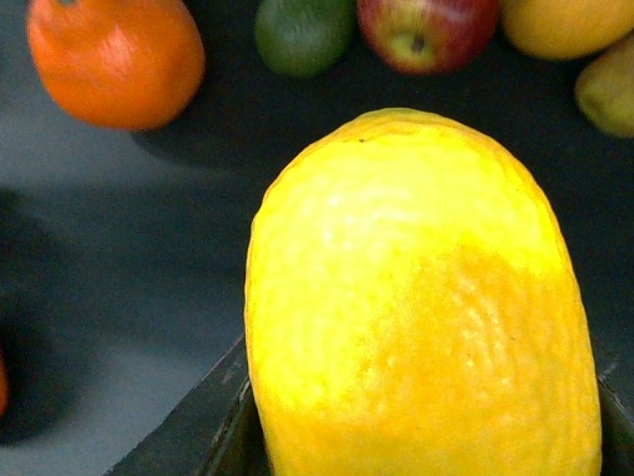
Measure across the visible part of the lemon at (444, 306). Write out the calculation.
True size ~ 4.9 cm
Edges: (244, 306), (583, 306)
Size in the image = 583 - 244 = 339 px
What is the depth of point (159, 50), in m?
0.27
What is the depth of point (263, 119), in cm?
32.3
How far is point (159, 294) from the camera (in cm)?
30.5
